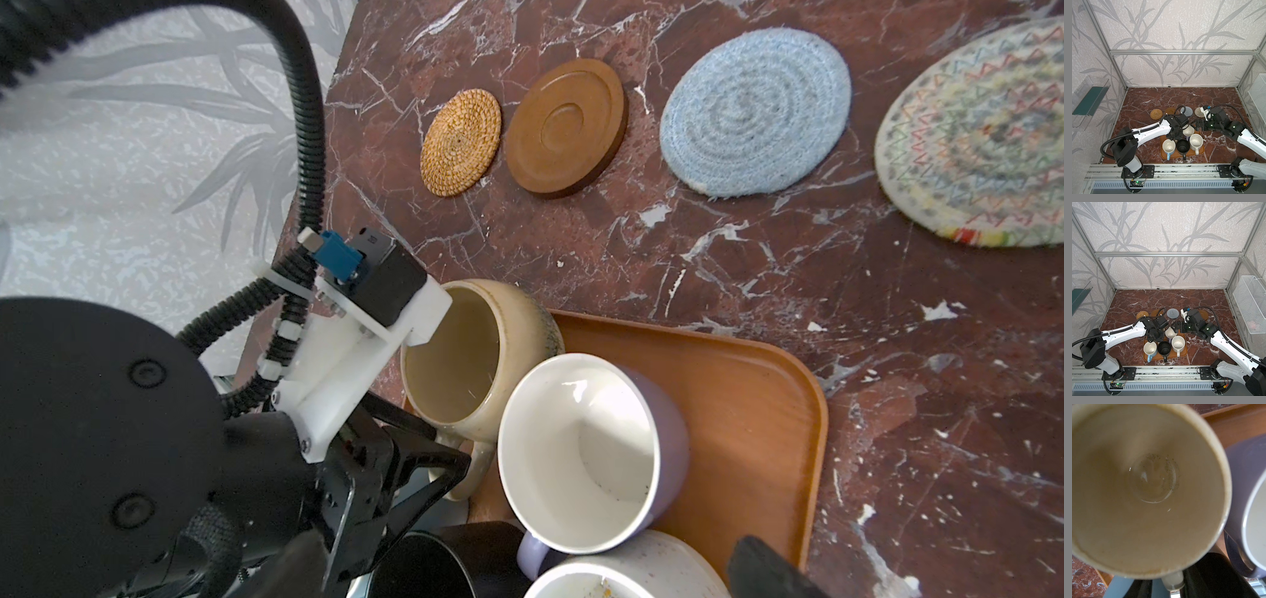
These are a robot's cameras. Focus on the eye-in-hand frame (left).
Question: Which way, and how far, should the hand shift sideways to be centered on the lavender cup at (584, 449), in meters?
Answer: right by 0.044 m

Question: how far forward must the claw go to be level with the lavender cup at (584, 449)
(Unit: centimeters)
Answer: 13.9 cm

